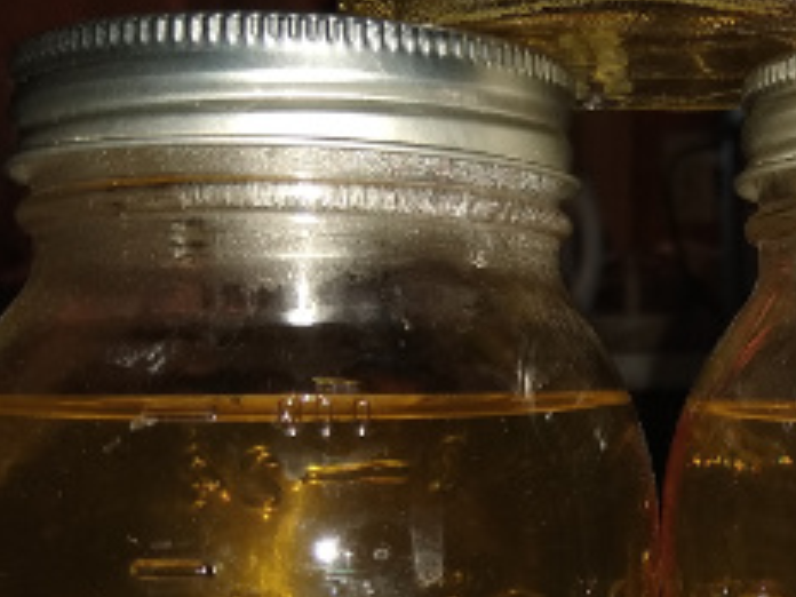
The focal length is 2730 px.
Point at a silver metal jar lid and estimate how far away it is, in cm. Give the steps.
Pixel: (286, 87)
Edge pixels: (12, 73), (567, 94)
Size in pixels = sqrt((567 - 12)**2 + (94 - 73)**2) = 555 px
Real size ~ 6.6 cm
Distance from the camera = focal length * real size / size in pixels = 2730 * 6.6 / 555 = 32.5 cm
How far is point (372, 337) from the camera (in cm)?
34.0
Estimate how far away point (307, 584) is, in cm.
33.4
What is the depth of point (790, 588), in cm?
35.7
